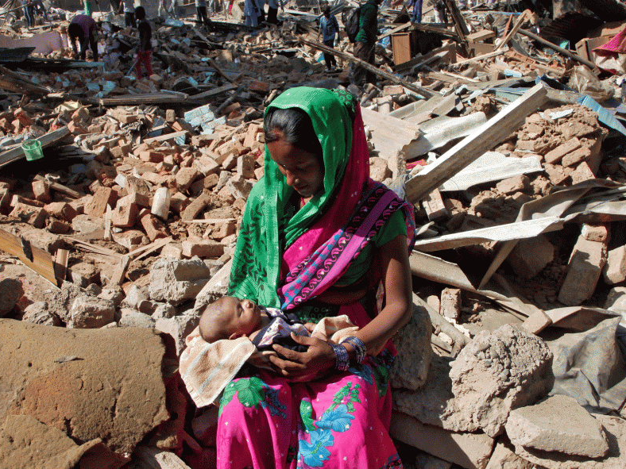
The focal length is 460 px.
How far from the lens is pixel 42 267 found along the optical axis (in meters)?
3.87

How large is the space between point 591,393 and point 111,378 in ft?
8.18

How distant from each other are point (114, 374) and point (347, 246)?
3.92 feet

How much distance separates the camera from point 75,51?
1411 centimetres

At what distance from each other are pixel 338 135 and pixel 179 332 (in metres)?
1.39

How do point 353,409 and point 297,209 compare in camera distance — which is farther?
point 297,209

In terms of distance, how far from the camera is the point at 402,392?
231 centimetres

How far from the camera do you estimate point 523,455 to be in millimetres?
2081

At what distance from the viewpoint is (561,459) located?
2.04 m

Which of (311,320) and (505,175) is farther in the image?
(505,175)

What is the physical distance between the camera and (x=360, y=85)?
1149 cm

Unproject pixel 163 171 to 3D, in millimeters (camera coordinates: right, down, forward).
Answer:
(-1966, -833, 5906)

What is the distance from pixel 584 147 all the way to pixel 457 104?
101 inches

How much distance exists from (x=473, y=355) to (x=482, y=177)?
3175mm

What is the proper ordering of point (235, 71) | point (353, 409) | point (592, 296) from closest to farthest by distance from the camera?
point (353, 409) < point (592, 296) < point (235, 71)

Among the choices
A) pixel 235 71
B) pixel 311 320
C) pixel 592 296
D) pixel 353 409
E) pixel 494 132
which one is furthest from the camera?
pixel 235 71

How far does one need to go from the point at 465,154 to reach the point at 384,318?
2.92 meters

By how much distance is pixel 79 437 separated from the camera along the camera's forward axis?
183 cm

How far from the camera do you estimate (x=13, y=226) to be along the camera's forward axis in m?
4.47

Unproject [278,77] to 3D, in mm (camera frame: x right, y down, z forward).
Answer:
(-988, -4449, 12926)

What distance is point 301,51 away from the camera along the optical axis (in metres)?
16.1

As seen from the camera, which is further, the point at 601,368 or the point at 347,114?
the point at 601,368

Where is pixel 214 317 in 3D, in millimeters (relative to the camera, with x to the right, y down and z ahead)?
(-439, 372, 2023)
